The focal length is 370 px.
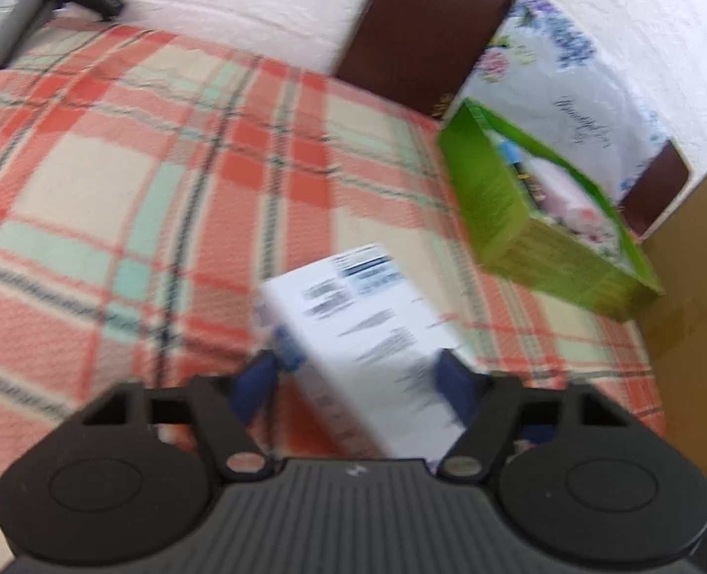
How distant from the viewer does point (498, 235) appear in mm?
269

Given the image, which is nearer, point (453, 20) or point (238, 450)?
point (238, 450)

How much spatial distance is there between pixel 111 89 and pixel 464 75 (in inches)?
16.71

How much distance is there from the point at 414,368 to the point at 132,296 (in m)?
0.13

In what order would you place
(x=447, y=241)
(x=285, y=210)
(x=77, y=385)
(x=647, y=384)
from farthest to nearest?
(x=647, y=384) → (x=447, y=241) → (x=285, y=210) → (x=77, y=385)

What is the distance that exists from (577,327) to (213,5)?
0.55 m

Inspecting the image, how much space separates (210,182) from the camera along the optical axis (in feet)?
0.69

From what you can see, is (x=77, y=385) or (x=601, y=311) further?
(x=601, y=311)

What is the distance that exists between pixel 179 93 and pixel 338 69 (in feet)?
0.78

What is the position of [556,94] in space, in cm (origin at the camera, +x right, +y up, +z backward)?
(31.2, 29.0, -44.2)

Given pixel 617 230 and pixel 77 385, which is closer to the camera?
pixel 77 385

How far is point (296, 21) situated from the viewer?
36.8 cm

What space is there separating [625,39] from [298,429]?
0.69 metres

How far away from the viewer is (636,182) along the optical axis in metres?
0.59

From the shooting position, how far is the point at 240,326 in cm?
16.8

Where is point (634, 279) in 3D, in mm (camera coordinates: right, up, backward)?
(290, 4, -297)

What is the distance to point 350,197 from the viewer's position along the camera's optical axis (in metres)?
0.26

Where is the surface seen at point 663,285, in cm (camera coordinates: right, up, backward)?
(41.3, -0.3, -36.0)

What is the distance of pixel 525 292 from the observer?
294 mm

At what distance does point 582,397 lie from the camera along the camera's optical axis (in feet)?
0.26

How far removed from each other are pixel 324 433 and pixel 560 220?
13.03 inches

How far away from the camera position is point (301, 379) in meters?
0.15

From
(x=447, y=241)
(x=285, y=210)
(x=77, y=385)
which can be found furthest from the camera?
(x=447, y=241)
